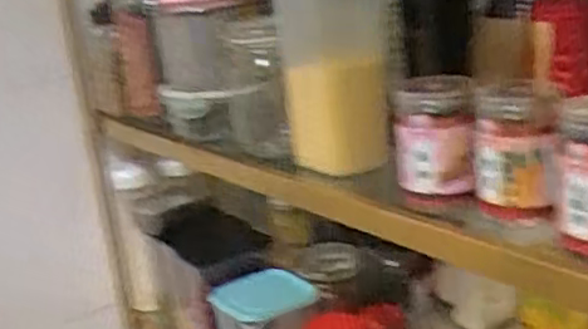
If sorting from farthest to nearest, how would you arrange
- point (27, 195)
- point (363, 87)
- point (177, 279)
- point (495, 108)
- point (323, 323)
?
point (27, 195)
point (177, 279)
point (323, 323)
point (363, 87)
point (495, 108)

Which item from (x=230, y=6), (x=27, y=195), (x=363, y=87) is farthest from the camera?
(x=27, y=195)

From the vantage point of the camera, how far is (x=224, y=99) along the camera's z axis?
0.99 m

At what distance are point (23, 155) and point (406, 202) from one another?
909 mm

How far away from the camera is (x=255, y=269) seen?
3.879 ft

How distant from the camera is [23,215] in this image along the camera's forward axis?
1.44 metres

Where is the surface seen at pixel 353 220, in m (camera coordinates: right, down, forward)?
(0.058, 0.054, 0.743)

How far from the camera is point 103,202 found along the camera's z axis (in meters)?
1.39

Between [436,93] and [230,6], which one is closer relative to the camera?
[436,93]

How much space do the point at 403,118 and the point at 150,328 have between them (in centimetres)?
88.3

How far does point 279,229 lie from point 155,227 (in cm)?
21.1

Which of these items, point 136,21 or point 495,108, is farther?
point 136,21

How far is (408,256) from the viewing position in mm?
1137

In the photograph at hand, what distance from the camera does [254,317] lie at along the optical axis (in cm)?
104.8

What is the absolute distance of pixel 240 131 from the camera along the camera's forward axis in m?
0.99

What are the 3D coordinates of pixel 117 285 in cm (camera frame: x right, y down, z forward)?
(-33.0, 22.7, 143.2)

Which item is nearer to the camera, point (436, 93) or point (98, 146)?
point (436, 93)

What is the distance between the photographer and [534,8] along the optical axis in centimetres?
78.5

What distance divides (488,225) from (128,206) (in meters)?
0.77

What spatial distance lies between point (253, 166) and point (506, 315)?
42.0 cm

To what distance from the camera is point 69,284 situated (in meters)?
1.46

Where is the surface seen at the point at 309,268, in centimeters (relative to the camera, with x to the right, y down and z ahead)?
(2.3, 15.5, 114.1)

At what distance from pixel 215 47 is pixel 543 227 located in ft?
1.60
